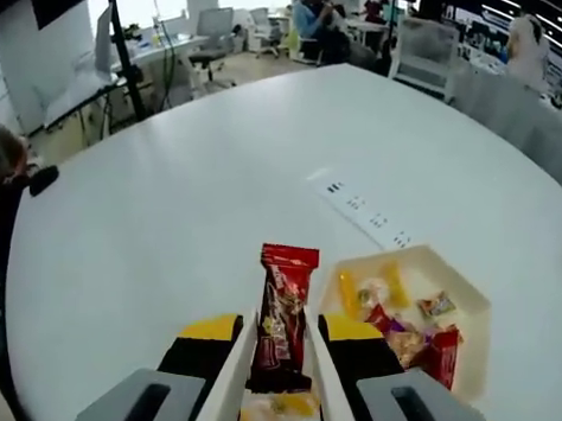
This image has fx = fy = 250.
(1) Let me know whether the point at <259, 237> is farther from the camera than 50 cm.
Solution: No
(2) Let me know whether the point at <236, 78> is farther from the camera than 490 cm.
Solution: No
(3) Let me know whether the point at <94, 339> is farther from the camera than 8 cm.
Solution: Yes
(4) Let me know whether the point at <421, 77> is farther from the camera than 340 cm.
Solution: No
